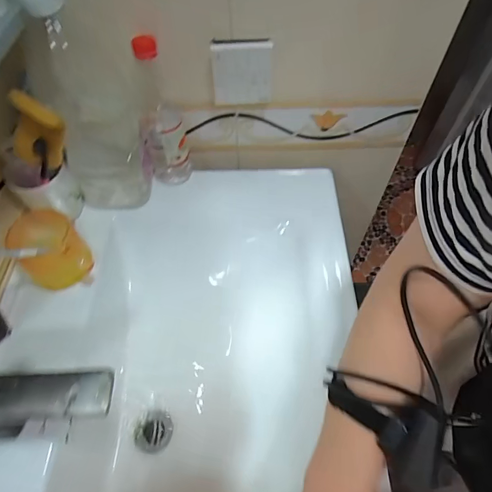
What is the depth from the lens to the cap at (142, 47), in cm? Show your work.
Edge pixels: (131, 47), (157, 47)
True size parallel to the image plane ≈ 3.3 cm
Size in pixels = 157 - 131 = 26 px
Focal length ≈ 360 px
Depth = focal length * true size / size in pixels = 360 * 3.3 / 26 = 45.7 cm
